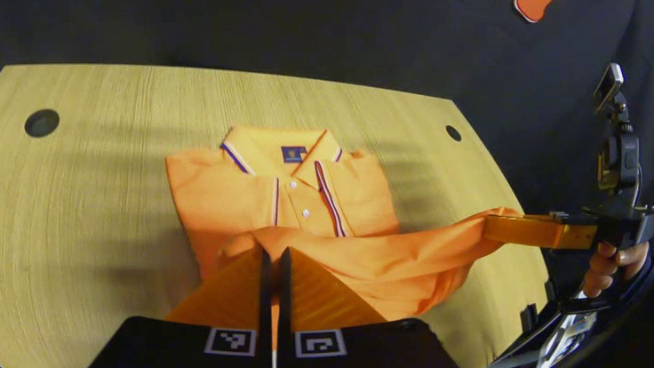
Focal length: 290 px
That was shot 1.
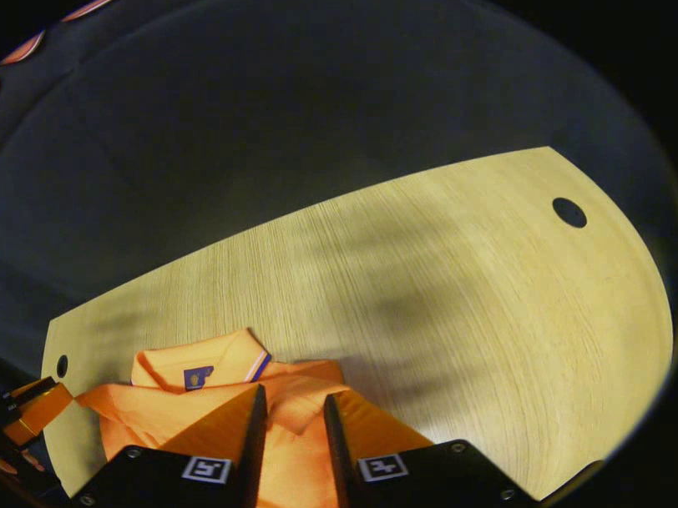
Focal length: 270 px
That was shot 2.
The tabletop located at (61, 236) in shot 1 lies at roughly 209 mm from the camera.
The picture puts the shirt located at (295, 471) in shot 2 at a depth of 126 mm.
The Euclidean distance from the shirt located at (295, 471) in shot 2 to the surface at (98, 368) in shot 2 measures 306 mm.
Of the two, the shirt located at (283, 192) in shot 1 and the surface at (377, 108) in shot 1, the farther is the surface at (377, 108) in shot 1.
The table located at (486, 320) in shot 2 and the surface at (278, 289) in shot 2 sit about 193 mm from each other.
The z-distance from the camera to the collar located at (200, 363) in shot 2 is 205 mm.
